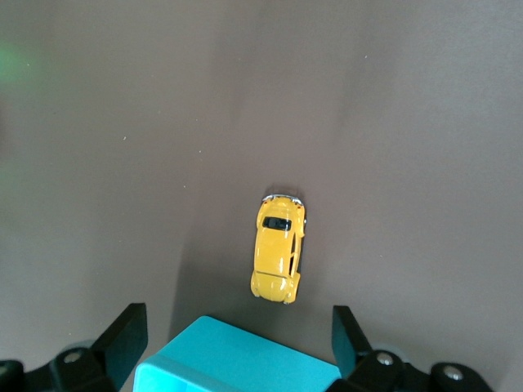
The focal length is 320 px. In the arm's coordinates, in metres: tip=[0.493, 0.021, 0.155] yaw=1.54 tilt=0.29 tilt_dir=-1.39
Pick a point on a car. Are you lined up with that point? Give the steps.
Car: pixel (279, 248)
Where the gripper would land: (290, 238)
Offset right in the image ≈ -0.010 m
Offset up in the image ≈ -0.010 m
Image right, in the arm's axes = (cos(yaw), sin(yaw)) = (cos(1.54), sin(1.54)) = (0.031, 1.000)
Image up, in the arm's axes = (-sin(yaw), cos(yaw)) = (-1.000, 0.031)
Move = offset right × image right + offset up × image up = -0.010 × (0.031, 1.000) + (-0.010) × (-1.000, 0.031) = (0.010, -0.010) m
Target = tip + move = (0.493, 0.021) + (0.010, -0.010) = (0.503, 0.011) m
Distance to move = √(0.010² + (-0.010)²) = 0.014 m
Lined up (within 0.02 m)? 0.014 < 0.02, so yes
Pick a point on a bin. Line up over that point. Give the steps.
Bin: pixel (237, 359)
Where the gripper would land: (290, 238)
Offset right in the image ≈ -0.045 m
Offset up in the image ≈ -0.114 m
Image right, in the arm's axes = (cos(yaw), sin(yaw)) = (cos(1.54), sin(1.54)) = (0.031, 1.000)
Image up, in the arm's axes = (-sin(yaw), cos(yaw)) = (-1.000, 0.031)
Move = offset right × image right + offset up × image up = -0.045 × (0.031, 1.000) + (-0.114) × (-1.000, 0.031) = (0.113, -0.049) m
Target = tip + move = (0.493, 0.021) + (0.113, -0.049) = (0.606, -0.028) m
Distance to move = √(0.113² + (-0.049)²) = 0.123 m
Lined up before moving (within 0.02 m)? 0.123 ≥ 0.02, so no
